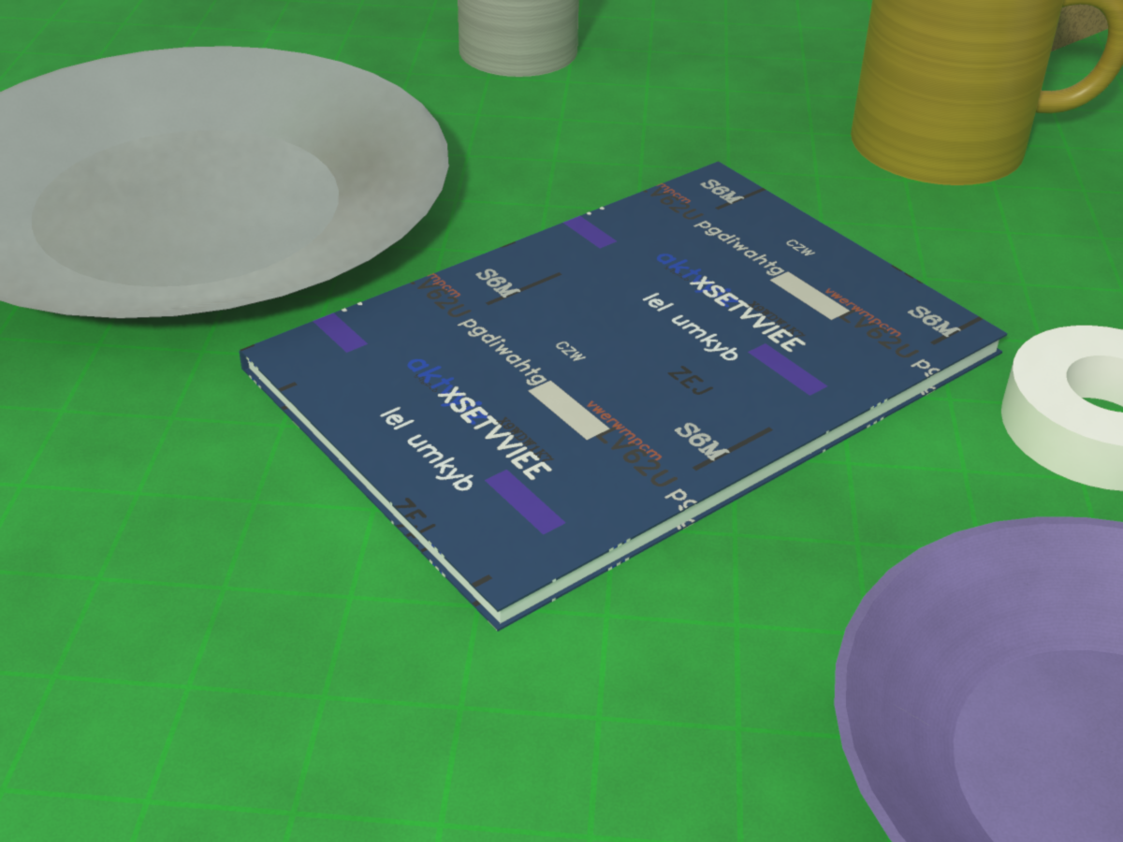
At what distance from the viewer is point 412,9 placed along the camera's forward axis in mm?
766

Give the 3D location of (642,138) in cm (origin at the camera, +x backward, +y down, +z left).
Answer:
(-66.2, -12.9, -3.7)

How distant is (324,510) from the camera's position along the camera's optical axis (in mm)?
467

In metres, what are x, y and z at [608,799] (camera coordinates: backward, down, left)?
(-0.382, 0.100, -0.013)

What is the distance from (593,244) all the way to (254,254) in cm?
13.5

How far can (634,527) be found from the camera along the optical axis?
1.475 feet

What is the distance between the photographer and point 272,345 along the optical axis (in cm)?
51.9

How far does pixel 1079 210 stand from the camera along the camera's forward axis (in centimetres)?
62.0

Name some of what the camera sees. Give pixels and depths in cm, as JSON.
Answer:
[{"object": "plate", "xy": [204, 179], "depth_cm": 61.9}]

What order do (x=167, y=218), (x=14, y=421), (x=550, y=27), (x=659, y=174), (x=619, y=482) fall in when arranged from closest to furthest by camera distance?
1. (x=619, y=482)
2. (x=14, y=421)
3. (x=167, y=218)
4. (x=659, y=174)
5. (x=550, y=27)

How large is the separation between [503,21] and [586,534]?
335mm

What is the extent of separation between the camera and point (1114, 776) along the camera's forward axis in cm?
38.6

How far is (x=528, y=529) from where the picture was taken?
1.469ft

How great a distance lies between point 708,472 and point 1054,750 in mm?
137

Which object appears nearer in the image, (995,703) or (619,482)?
(995,703)

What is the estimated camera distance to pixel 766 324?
53.5 cm

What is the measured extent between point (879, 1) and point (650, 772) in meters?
0.372

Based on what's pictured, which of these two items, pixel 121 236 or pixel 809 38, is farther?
pixel 809 38
